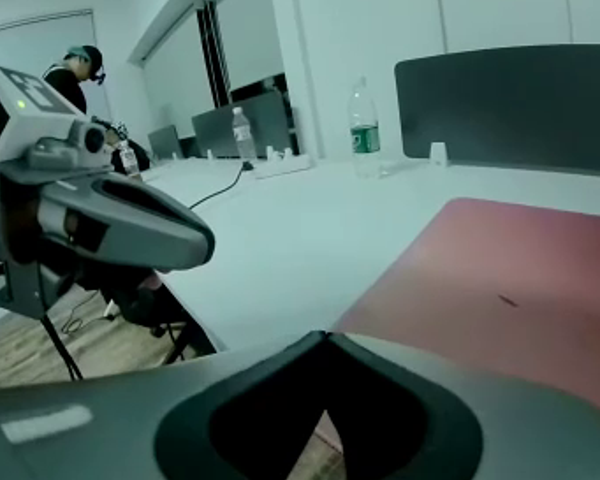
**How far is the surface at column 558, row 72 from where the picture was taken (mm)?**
282 millimetres

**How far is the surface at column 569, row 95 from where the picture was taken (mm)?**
289 millimetres

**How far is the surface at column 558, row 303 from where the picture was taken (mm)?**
171 millimetres

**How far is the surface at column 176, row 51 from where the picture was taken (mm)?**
1565 millimetres

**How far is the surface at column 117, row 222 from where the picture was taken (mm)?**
131 millimetres

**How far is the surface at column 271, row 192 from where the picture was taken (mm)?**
639 millimetres

